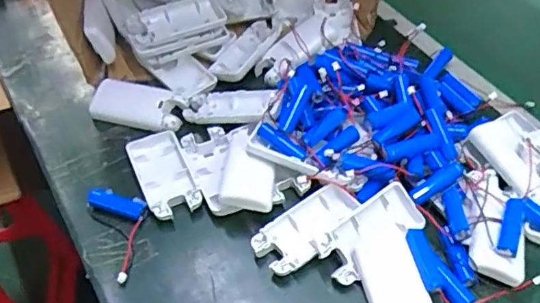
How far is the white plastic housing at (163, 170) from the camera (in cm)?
48.1
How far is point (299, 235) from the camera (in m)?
0.441
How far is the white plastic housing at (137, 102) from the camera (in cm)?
53.9
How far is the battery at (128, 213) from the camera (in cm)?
45.5
